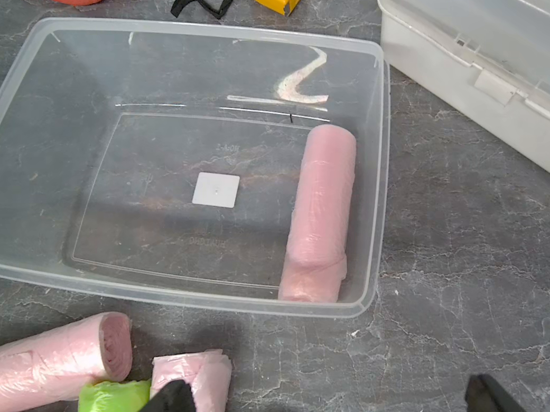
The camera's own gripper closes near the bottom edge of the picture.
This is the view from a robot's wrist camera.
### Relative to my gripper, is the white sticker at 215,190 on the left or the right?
left

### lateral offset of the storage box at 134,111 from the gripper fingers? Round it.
left by 21 cm

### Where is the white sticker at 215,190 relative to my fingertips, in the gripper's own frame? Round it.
left by 11 cm; down by 5 cm; forward by 25 cm

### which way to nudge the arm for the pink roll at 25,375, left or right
left

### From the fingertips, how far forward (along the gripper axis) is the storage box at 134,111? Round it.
approximately 31 cm

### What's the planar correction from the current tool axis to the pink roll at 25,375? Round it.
left by 21 cm; down by 12 cm

